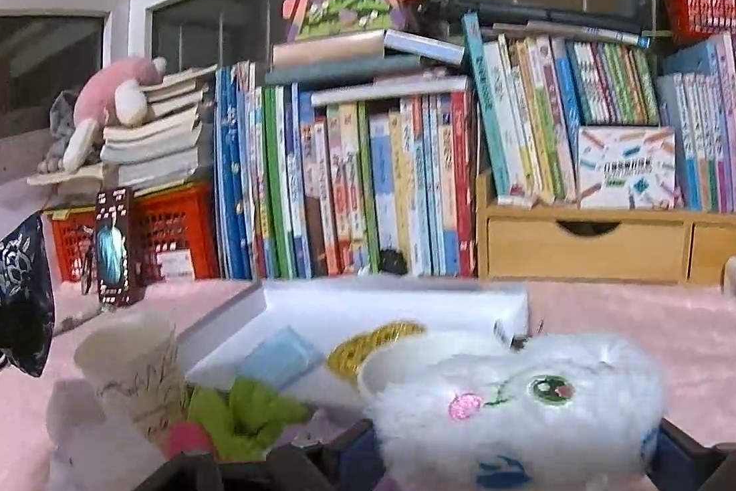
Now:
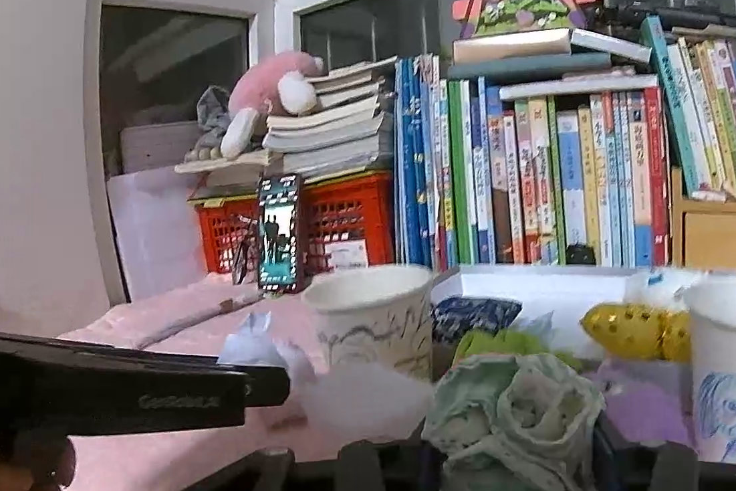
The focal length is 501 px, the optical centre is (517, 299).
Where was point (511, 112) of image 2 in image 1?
[323, 118]
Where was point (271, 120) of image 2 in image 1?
[107, 132]
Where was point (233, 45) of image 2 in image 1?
[90, 43]
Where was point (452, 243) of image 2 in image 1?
[269, 251]
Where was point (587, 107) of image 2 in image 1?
[397, 111]
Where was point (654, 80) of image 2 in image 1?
[462, 83]
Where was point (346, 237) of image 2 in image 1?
[174, 247]
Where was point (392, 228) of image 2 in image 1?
[215, 237]
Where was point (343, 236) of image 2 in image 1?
[171, 246]
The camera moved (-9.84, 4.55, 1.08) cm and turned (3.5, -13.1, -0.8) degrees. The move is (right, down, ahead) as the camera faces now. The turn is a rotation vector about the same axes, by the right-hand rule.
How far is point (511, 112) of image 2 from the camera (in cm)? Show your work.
Match in image 1: (323, 118)
Lens distortion: too large to triangulate
Estimated depth: about 61.2 cm
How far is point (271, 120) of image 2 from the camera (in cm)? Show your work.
Match in image 1: (107, 132)
Lens distortion: too large to triangulate
Estimated depth: about 62.1 cm
